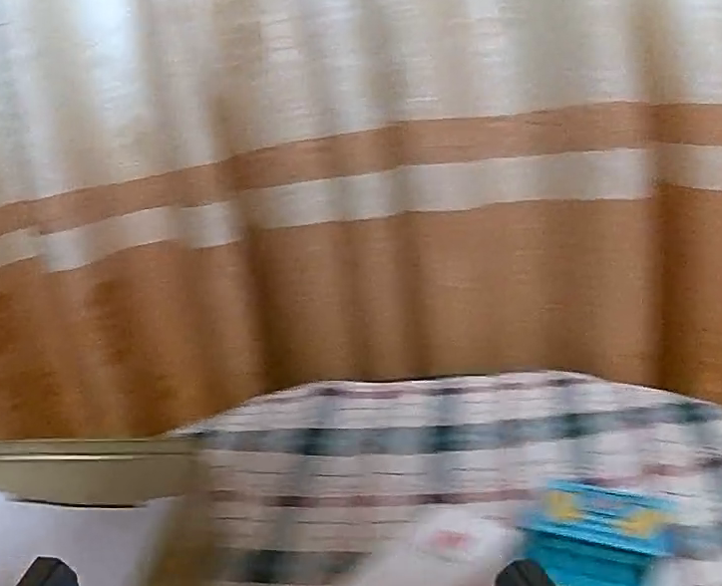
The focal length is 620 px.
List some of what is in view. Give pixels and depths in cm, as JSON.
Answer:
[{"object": "white box", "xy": [415, 578], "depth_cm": 22.9}, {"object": "blue block", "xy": [602, 541], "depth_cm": 22.7}]

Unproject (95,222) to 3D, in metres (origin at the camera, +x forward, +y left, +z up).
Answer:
(0.505, 0.232, 0.068)

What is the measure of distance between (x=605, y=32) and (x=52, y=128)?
42.9cm

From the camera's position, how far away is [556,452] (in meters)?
0.335

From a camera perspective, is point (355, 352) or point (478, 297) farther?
point (355, 352)

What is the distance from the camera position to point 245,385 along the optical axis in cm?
51.6

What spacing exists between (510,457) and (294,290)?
0.234m

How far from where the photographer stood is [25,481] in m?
0.318

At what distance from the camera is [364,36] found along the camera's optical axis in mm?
421

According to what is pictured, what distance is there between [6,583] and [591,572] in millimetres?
291

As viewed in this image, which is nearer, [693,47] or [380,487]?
[380,487]

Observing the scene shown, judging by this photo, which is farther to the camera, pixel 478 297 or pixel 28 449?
pixel 478 297

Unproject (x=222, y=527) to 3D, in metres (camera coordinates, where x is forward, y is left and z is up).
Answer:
(0.309, 0.074, -0.127)

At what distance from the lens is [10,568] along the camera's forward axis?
10.40 inches

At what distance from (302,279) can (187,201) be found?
112 mm

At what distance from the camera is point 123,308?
1.749 ft

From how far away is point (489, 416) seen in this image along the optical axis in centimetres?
38.0

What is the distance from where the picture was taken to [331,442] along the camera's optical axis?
375mm
